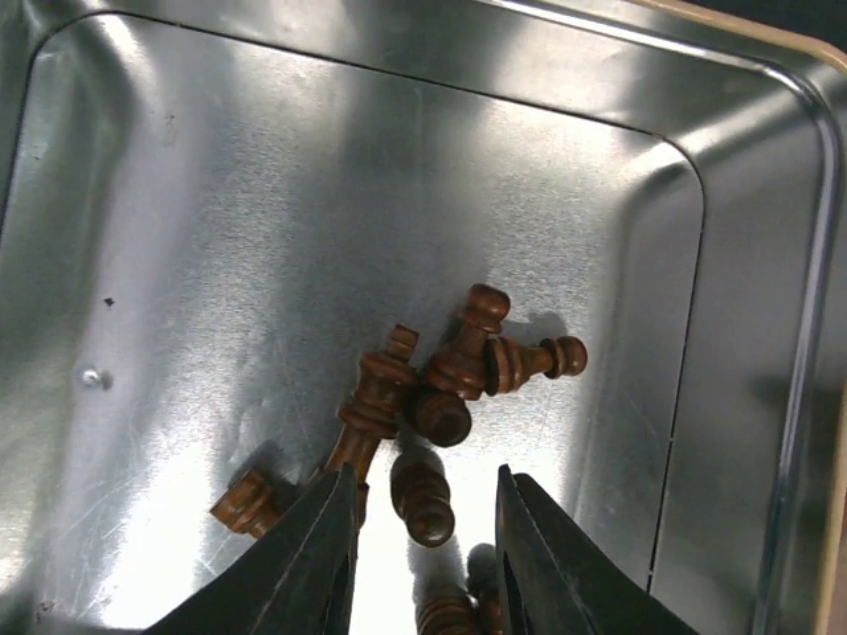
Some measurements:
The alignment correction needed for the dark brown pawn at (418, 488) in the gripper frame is 0.3 cm to the left and 2.2 cm down.
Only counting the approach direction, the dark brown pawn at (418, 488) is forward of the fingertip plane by 2.6 cm.
